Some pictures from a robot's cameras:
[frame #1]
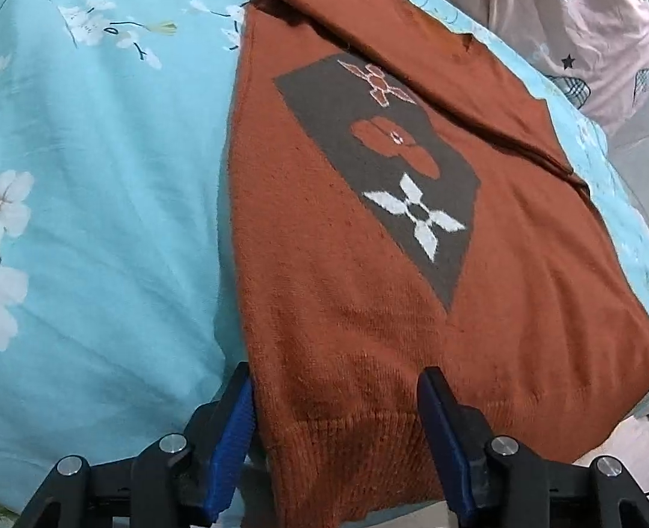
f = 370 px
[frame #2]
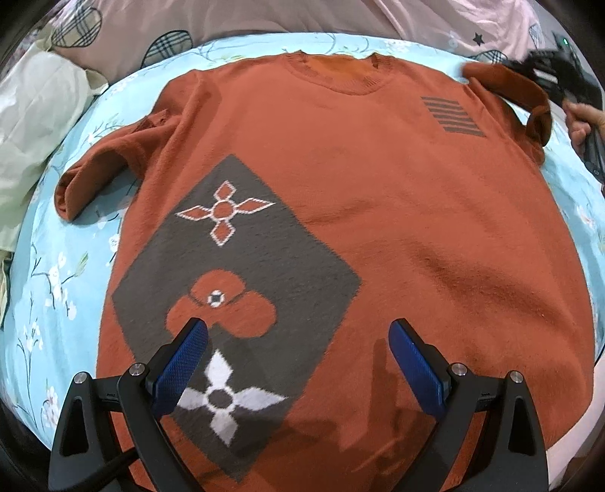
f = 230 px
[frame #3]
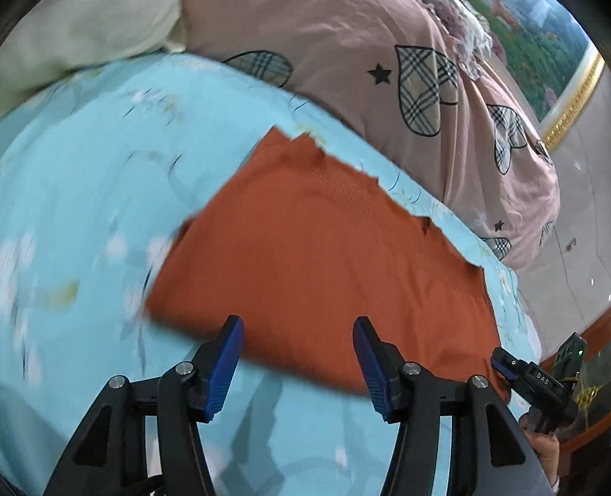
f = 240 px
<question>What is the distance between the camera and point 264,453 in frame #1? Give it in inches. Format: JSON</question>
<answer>{"value_in": 4.2}</answer>
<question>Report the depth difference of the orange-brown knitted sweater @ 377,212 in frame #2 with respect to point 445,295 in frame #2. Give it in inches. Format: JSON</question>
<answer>{"value_in": 1.3}</answer>
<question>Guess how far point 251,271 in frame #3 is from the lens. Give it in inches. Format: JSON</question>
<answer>{"value_in": 6.3}</answer>
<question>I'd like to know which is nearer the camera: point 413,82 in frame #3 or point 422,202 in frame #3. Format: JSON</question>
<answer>{"value": "point 413,82 in frame #3"}</answer>
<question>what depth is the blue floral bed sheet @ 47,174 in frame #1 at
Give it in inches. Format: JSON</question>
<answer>{"value_in": 3.9}</answer>
